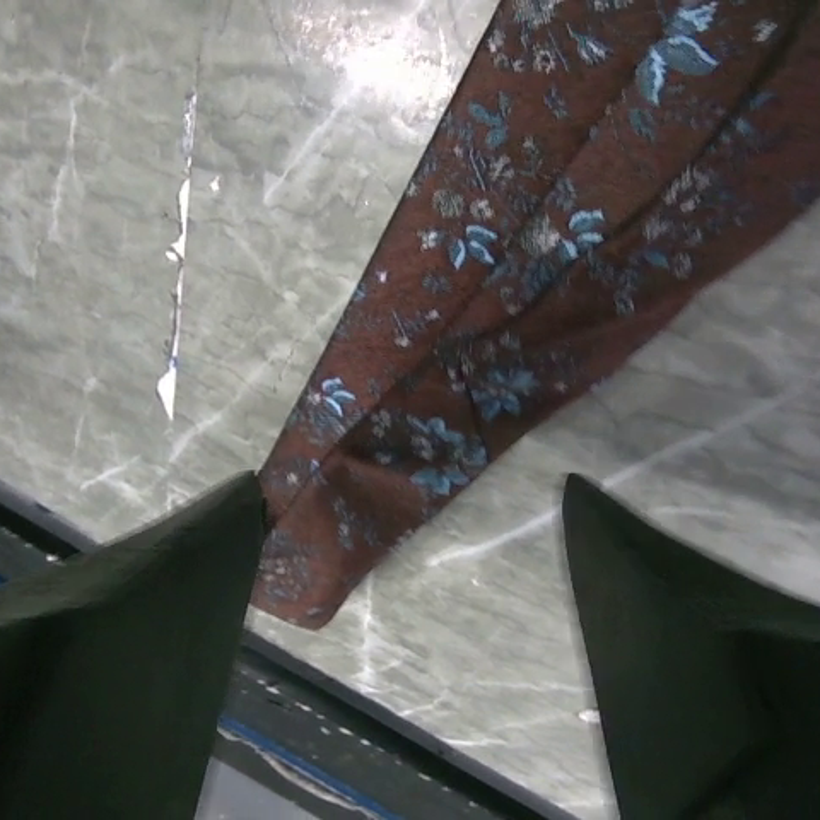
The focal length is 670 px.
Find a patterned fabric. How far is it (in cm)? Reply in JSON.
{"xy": [624, 146], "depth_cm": 11.6}
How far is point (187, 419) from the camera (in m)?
0.217
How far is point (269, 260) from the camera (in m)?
0.166
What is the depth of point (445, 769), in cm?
29.9
